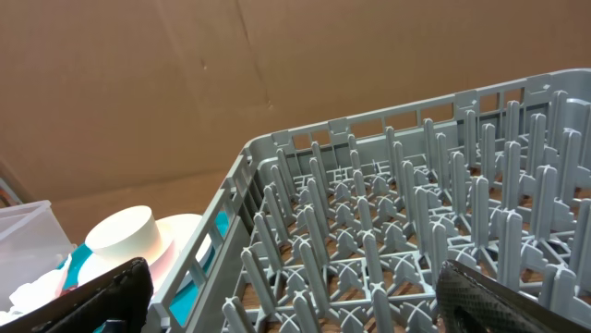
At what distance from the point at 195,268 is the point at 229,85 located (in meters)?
0.409

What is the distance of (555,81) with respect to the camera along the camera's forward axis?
16.61 inches

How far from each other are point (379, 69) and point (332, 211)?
0.942 ft

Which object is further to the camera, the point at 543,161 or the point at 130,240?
the point at 543,161

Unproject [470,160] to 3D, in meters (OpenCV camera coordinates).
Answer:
(0.253, -0.007, 0.424)

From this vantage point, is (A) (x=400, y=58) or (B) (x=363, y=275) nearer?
(B) (x=363, y=275)

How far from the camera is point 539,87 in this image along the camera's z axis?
431mm

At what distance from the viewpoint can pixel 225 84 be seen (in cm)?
59.4

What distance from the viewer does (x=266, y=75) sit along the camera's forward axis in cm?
57.4

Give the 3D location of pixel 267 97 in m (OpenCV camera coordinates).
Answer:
(-0.051, -0.134, 0.595)

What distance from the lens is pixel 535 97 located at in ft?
1.418

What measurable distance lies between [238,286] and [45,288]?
0.246 m

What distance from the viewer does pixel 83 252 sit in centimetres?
49.4

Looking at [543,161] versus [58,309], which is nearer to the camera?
[58,309]

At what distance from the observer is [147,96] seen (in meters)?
0.633

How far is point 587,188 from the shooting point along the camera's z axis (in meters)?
0.337

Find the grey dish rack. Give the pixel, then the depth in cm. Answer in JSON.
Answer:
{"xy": [416, 213], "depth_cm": 28.7}

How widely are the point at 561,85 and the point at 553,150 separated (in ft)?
0.372
